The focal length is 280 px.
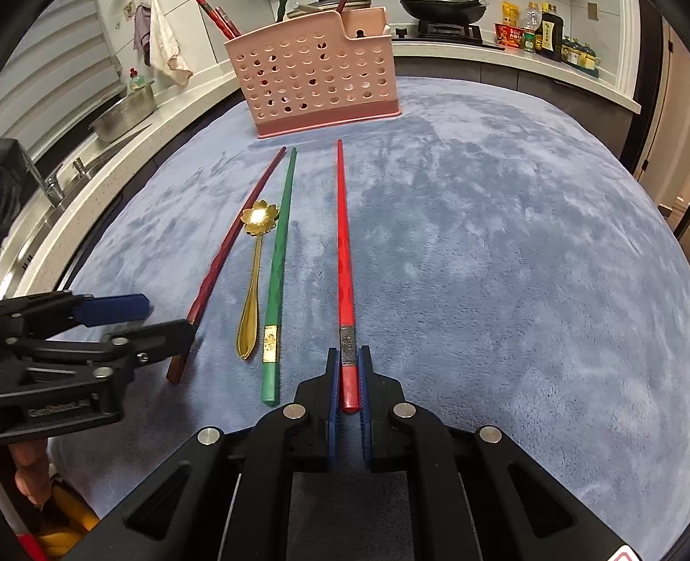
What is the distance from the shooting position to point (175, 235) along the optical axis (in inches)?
8.31

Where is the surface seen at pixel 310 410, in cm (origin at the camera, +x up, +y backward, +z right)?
(-4.0, -7.8, -1.1)

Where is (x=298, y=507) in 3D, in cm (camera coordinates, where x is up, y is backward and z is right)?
(-9.4, -8.6, -2.0)

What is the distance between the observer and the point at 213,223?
210mm

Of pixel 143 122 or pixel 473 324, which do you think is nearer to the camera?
pixel 473 324

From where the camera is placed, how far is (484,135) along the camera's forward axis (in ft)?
0.721

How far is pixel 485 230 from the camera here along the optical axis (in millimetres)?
152

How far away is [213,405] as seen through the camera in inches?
4.69

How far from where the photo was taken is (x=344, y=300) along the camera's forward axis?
14.0 centimetres

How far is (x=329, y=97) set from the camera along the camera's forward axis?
267mm

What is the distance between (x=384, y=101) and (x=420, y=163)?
0.134 m

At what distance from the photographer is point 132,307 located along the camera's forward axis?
14.9 centimetres

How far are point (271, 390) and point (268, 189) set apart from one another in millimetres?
168

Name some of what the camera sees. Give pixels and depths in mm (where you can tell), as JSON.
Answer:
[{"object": "blue fleece cloth", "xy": [483, 256], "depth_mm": 142}, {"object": "red chopstick", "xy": [342, 238], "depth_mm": 167}, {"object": "wok", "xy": [443, 7]}, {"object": "pink utensil basket", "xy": [315, 81], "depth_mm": 254}]

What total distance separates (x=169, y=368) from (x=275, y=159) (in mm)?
210

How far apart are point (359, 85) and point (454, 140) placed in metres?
0.128

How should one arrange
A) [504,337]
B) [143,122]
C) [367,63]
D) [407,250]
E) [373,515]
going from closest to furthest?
[373,515], [504,337], [407,250], [367,63], [143,122]

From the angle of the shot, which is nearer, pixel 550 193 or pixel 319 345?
pixel 319 345
